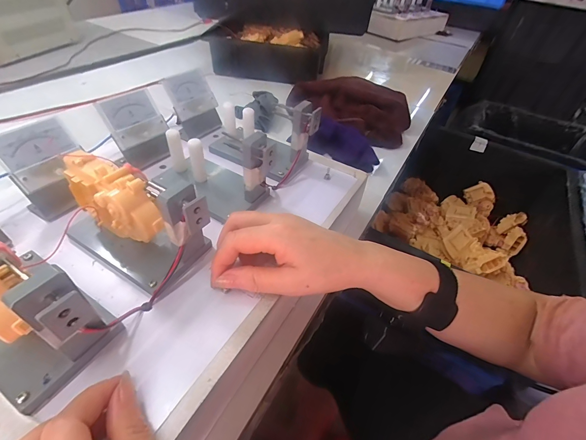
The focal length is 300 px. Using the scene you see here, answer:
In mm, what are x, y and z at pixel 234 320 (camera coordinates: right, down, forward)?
(-48, 83, 244)

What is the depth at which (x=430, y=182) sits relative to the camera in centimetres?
94.7

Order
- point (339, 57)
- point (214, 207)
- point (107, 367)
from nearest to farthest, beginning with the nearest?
point (107, 367), point (214, 207), point (339, 57)

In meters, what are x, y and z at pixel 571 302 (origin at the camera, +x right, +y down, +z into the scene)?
(0.270, 0.080, 0.287)

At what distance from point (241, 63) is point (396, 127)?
0.45m

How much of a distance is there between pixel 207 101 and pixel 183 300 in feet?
1.00

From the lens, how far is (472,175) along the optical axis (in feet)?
2.87

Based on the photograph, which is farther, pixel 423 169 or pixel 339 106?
pixel 423 169

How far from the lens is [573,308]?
0.908 feet

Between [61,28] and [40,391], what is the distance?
3.460 feet

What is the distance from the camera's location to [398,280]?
0.26 meters

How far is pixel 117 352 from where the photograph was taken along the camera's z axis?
21.8cm

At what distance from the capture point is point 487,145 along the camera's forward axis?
83.8cm

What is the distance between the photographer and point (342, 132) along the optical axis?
1.807 feet

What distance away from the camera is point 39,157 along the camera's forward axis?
0.936ft

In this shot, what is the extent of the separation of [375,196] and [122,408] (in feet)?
1.41

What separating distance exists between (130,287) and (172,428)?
11.9 centimetres

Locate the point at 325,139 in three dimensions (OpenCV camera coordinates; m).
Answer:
(0.060, -0.148, 0.546)

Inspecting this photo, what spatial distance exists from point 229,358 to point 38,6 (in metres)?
1.06

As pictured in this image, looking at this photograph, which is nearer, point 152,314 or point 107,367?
point 107,367

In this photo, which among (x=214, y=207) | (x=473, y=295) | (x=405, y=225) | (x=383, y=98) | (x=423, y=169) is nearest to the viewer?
(x=473, y=295)

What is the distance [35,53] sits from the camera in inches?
30.97

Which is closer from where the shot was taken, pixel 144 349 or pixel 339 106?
pixel 144 349
